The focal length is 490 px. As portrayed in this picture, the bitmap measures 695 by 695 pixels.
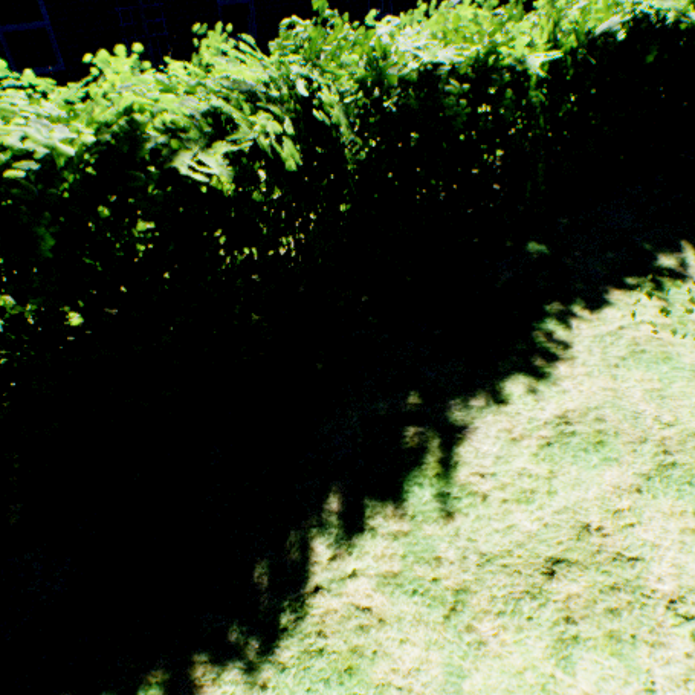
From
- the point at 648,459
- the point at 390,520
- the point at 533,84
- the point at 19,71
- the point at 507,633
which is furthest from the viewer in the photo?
the point at 19,71

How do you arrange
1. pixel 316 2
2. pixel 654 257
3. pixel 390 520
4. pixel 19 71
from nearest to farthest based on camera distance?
1. pixel 390 520
2. pixel 316 2
3. pixel 654 257
4. pixel 19 71

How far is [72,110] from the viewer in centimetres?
297

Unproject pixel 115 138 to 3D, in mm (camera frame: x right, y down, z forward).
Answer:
(-1517, -1337, 3238)

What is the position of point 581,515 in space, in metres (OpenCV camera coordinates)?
(1.67, 1.22, 3.52)

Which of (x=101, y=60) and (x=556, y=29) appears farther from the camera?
(x=556, y=29)

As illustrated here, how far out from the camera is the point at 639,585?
3.16 meters

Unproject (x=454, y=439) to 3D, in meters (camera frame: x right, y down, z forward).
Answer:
(0.86, 0.77, 3.97)

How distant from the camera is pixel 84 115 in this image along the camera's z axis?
2.84m

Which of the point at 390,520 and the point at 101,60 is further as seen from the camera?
the point at 101,60

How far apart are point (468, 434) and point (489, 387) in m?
0.64

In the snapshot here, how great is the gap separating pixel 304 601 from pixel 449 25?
685 cm

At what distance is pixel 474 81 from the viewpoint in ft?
16.2

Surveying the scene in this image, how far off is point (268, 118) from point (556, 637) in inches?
152

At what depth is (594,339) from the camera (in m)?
5.02

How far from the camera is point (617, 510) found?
353cm

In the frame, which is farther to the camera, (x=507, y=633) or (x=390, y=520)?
(x=390, y=520)

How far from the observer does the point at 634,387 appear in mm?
4470

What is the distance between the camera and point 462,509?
360 cm

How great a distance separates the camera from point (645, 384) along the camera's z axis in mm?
4504

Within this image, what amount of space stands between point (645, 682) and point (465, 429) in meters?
1.94

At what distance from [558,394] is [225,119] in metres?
3.50

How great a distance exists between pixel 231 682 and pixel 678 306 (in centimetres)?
567
